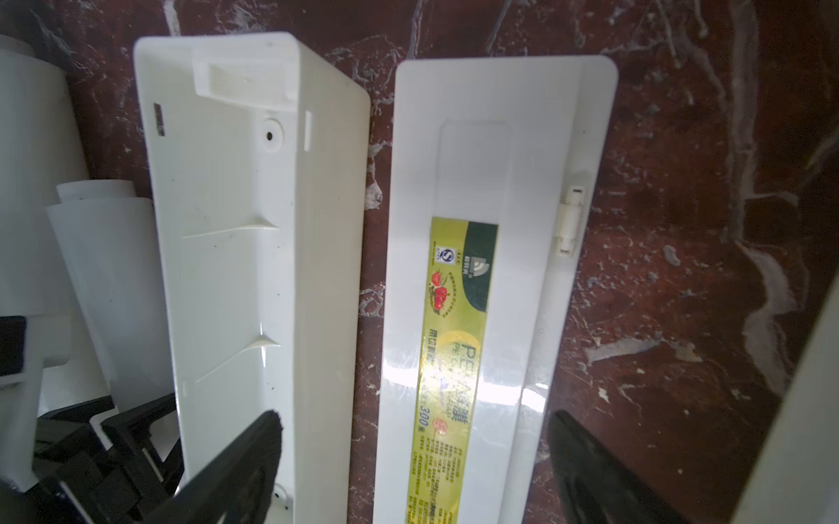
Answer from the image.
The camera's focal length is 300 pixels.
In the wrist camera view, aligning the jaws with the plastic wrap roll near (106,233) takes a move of 0.21 m left and 0.01 m up.
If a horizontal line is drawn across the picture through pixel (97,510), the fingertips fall above it.
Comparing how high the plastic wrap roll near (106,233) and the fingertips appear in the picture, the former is higher.
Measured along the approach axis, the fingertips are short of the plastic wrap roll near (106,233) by 0.12 m.
